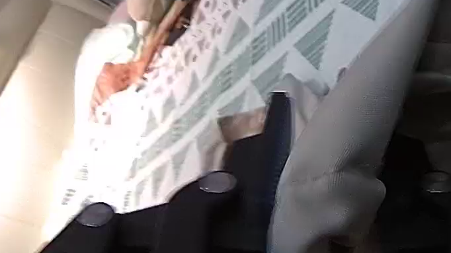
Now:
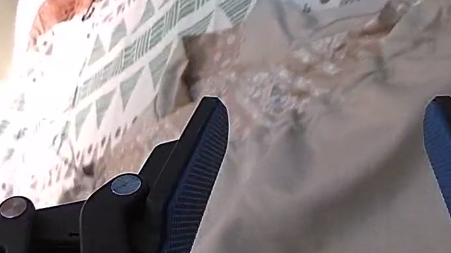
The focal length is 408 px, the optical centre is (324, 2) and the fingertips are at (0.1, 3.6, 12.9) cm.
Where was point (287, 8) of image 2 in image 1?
[306, 90]
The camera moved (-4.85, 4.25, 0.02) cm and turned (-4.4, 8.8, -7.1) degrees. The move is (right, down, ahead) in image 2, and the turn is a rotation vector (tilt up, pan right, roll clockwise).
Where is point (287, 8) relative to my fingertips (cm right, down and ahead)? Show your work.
Same point in image 1: (306, 90)
Lens distortion: small
Without the rotation = (306, 90) rotated by (4.4, -8.8, 7.1) degrees = (234, 52)
Disparity in x = 234 - 287 = -53 px
Pixels from centre = 234 - 324 = -90 px
Depth = (focal length × move right - pixels from centre × move ahead) / disparity = (408 × (-4.85) - (-90) × 0.02) / (-53) = (-1978.8 - (-1.8)) / (-53) = -1977 / (-53) = 37.3 cm
Right of the camera = (x - centre x) × depth / focal length = (287 - 324) × 37.3 / 408 = -3.4 cm
Down from the camera = (y - centre y) × depth / focal length = (8 - 2) × 37.3 / 408 = 0.5 cm
From the fingertips = (right, down, depth) - fingertips = (-3.4, 0.5, 37.3) - (0.1, 3.6, 12.9) = (-3.5, -3.1, 24.4) cm
Would the fingertips close on that exact spot? no
